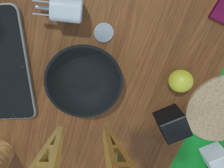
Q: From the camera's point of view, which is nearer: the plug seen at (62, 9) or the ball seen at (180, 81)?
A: The plug
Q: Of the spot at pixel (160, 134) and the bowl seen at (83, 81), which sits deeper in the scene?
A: The spot at pixel (160, 134)
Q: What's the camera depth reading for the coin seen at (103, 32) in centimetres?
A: 22.6 cm
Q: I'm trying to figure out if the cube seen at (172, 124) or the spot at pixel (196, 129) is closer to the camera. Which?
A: The cube seen at (172, 124)
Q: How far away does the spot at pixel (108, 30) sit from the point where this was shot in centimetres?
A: 22.6 cm
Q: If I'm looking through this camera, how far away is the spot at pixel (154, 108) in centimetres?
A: 27.7 cm
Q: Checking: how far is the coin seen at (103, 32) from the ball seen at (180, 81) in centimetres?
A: 10.5 cm
